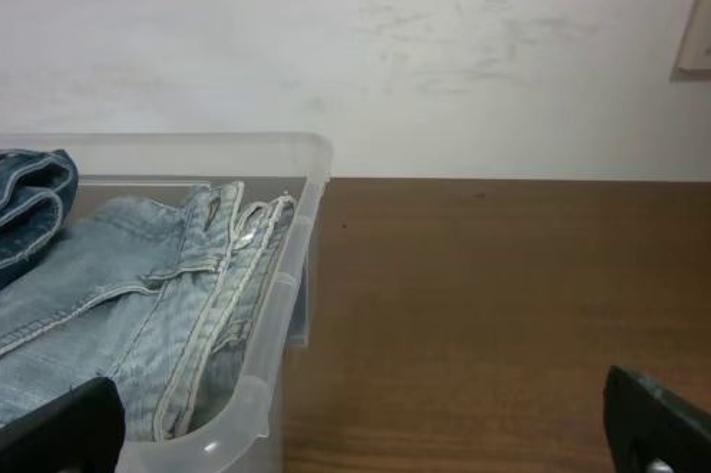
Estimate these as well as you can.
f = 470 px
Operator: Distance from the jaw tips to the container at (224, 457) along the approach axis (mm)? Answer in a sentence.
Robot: The approach depth from the fingertips to the container is about 16 mm.
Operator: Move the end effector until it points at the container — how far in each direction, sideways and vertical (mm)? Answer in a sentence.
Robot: The horizontal and vertical correction to target the container is 32 mm to the left and 36 mm down.
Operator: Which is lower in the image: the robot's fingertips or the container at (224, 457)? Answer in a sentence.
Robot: The container at (224, 457) is lower in the image.
